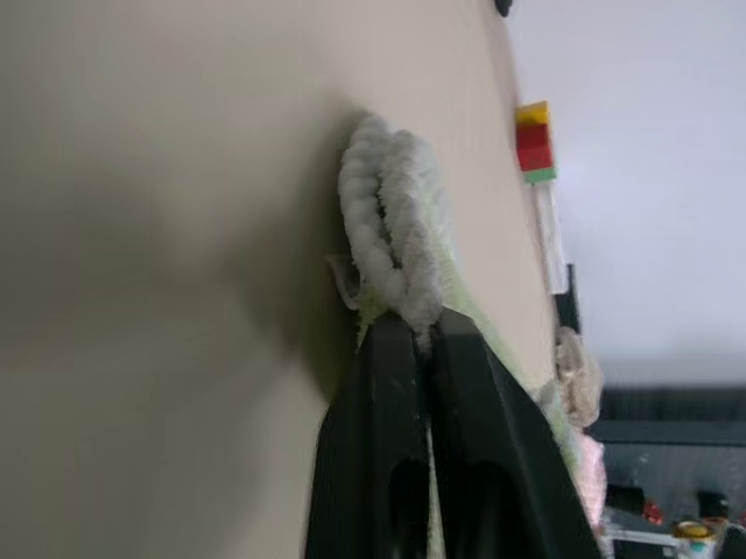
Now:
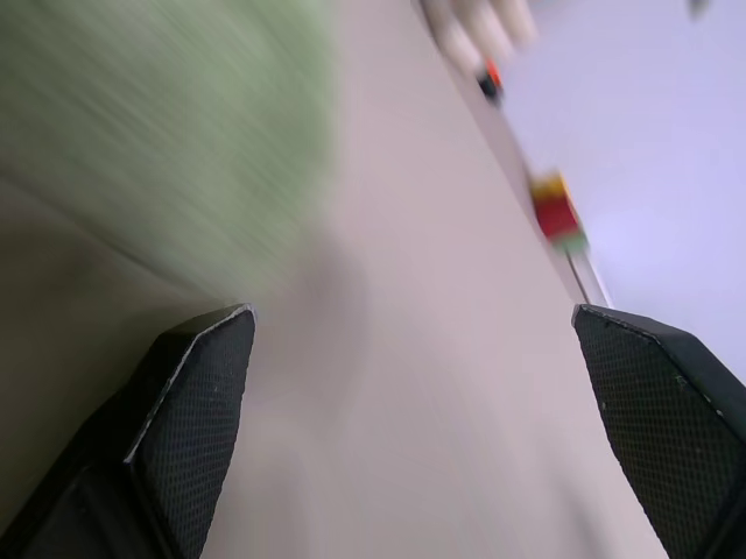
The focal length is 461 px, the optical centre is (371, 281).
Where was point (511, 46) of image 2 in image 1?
out of view
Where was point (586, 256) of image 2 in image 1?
[550, 186]
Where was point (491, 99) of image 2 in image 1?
[499, 7]
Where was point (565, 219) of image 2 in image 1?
[542, 149]
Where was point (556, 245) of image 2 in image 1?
[527, 171]
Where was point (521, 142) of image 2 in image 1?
[516, 59]
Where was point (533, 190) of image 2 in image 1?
[518, 112]
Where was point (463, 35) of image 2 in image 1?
out of view
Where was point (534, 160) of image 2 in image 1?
[524, 80]
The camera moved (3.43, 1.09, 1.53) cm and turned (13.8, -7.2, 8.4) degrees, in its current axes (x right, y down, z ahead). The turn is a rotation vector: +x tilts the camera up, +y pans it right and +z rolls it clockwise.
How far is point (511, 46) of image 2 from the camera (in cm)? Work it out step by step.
Same point in image 1: out of view, so can't triangulate
Estimated depth ≈ 45.0 cm
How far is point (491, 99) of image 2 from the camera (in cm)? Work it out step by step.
Same point in image 1: (499, 7)
Lens distortion: small
Corrected for the turn = (499, 7) rotated by (-13.8, 7.2, -8.4) degrees = (515, 116)
Parallax in x = 515 − 491 = 24 px
Pixels from centre = 515 − 371 = 144 px
Depth = (focal length × move right − pixels from centre × move ahead) ÷ parallax = (461 × 3.43 − 144 × 1.53) ÷ 24 = (1581.23 − 220.32) ÷ 24 = 1360.91 ÷ 24 = 56.7 cm
